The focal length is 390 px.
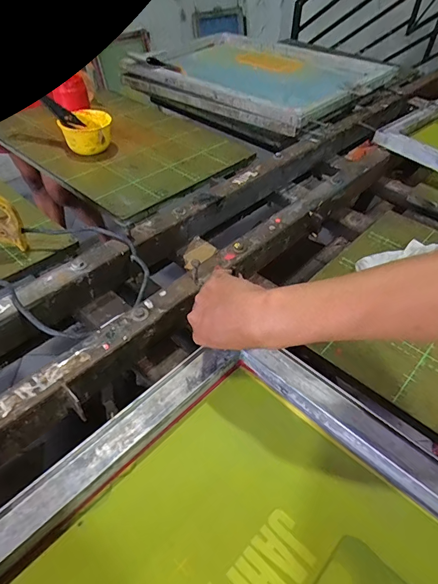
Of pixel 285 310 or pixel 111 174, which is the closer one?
pixel 285 310

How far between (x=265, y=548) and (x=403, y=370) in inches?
11.06

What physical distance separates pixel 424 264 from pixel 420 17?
2186 millimetres

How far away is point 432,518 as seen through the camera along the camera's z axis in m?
0.383

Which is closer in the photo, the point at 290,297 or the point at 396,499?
the point at 290,297

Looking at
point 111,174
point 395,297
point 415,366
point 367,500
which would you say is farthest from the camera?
point 111,174

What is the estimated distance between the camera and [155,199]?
780mm

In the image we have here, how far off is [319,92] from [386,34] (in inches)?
62.66

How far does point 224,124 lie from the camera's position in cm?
105.6

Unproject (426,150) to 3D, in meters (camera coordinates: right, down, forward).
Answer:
(0.423, -0.287, 0.799)

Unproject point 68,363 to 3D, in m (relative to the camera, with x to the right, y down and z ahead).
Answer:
(-0.171, 0.082, 0.446)

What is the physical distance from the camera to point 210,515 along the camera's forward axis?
37.8cm

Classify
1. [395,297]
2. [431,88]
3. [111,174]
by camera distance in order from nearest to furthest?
[395,297], [111,174], [431,88]

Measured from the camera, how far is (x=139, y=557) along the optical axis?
0.350 meters

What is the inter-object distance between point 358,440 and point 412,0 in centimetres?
221.0

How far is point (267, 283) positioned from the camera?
63.8 cm

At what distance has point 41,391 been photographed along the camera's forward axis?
423 mm

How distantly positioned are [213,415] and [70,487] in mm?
161

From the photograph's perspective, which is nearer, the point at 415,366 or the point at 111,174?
the point at 415,366

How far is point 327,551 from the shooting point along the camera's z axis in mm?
359

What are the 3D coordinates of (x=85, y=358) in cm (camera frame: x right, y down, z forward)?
(-15.4, 7.7, 45.4)

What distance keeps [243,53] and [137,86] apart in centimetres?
35.6

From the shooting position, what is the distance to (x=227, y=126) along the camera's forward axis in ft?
3.467
